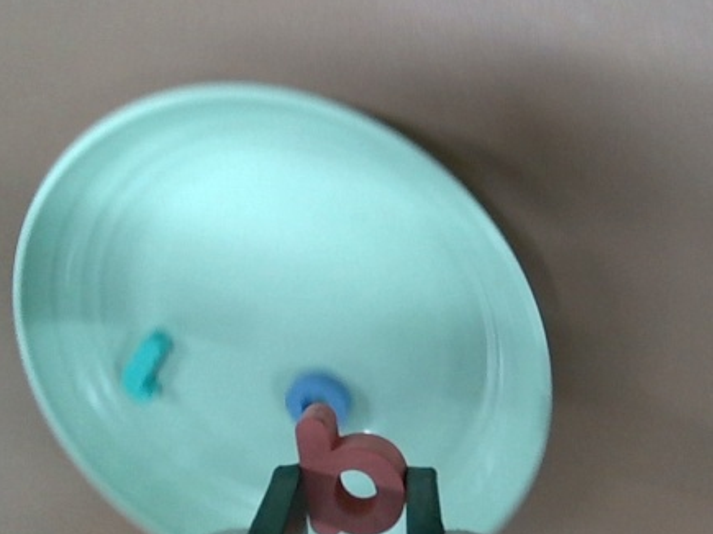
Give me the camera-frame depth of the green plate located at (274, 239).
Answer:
227 millimeters.
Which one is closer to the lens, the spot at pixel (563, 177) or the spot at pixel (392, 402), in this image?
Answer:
The spot at pixel (563, 177).
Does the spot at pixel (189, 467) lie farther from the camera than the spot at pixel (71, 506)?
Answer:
No.
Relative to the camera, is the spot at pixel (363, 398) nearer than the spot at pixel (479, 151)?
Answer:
No.
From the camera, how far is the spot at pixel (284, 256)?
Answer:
229 millimeters.
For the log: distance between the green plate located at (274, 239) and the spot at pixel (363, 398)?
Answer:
69 millimeters.
